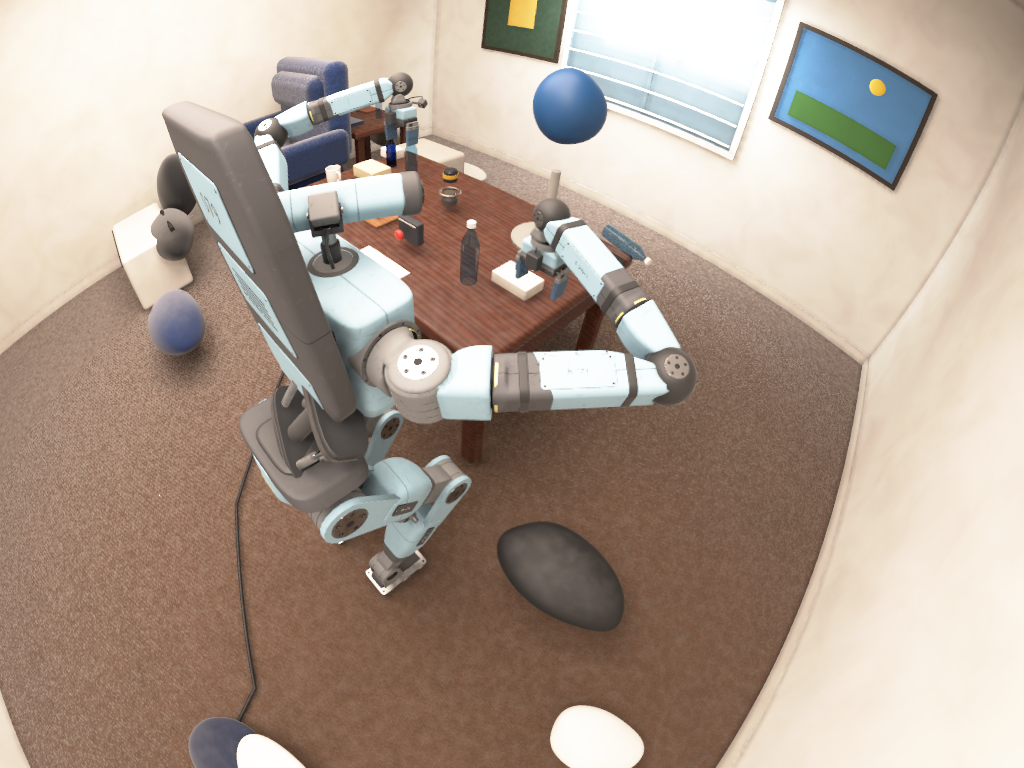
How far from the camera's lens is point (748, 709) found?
1293 mm

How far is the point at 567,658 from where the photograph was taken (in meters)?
1.443

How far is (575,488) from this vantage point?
1.930m

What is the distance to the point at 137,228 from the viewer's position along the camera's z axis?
2.260 meters

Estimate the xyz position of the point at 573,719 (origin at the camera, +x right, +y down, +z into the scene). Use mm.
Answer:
(206, 1123, 1176)

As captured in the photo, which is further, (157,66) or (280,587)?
(157,66)

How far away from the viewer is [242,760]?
0.882 m

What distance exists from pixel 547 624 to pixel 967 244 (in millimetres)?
3183

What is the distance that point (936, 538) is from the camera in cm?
94.6

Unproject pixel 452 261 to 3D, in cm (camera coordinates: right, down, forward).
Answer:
(-23.8, -49.0, 171.5)

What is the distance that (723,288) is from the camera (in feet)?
10.282

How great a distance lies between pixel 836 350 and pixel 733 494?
1.911m

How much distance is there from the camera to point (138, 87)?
6.361 ft

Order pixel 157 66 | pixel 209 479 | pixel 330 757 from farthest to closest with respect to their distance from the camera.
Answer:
1. pixel 157 66
2. pixel 209 479
3. pixel 330 757

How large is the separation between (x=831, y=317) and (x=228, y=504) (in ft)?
13.483

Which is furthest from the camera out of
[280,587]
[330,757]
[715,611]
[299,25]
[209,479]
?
[299,25]

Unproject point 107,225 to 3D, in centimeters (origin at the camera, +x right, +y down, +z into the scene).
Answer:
(-331.6, -129.9, 237.9)

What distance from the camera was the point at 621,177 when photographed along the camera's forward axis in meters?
3.485

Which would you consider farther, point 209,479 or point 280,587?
point 209,479

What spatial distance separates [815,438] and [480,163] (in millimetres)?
3851

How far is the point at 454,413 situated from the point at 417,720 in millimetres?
1282

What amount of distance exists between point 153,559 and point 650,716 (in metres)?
2.183

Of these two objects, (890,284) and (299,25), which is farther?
(299,25)
